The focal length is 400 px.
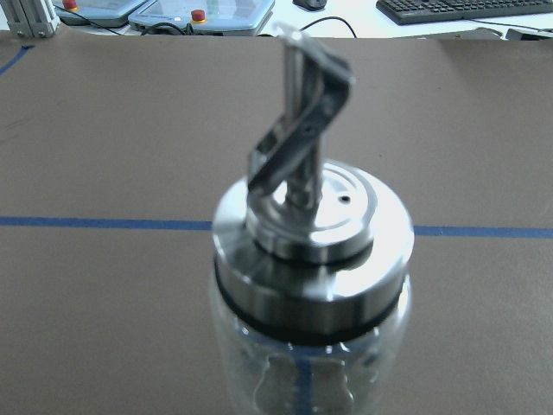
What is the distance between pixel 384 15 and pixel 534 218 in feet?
2.602

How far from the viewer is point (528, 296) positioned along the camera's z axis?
28.0cm

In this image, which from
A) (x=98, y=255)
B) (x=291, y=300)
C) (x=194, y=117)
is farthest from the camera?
(x=194, y=117)

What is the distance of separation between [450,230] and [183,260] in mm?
214

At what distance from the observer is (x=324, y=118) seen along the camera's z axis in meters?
0.115

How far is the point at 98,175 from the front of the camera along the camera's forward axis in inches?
14.76

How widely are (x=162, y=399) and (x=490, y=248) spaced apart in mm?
258

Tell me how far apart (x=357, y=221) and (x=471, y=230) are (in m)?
0.232

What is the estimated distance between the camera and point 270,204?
0.452ft

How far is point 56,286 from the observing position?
28.5 cm

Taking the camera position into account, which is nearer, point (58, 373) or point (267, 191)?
point (267, 191)

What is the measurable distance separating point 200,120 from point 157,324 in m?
0.252

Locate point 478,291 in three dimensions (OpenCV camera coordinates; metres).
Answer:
(0.142, 0.061, 0.282)

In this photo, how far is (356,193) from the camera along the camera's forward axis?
0.468 feet

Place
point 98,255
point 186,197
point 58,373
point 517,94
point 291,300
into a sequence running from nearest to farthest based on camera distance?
point 291,300, point 58,373, point 98,255, point 186,197, point 517,94

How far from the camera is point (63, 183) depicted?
0.367 metres

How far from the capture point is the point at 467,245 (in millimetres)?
314

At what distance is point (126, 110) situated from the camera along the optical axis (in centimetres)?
46.1

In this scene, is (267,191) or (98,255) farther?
(98,255)

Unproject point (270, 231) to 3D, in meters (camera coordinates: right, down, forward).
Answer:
(-0.003, 0.008, 0.133)

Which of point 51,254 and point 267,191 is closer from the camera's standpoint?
point 267,191

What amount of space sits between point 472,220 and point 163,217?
0.258m

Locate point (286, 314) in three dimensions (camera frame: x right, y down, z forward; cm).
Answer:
(0.3, 3.6, 13.1)
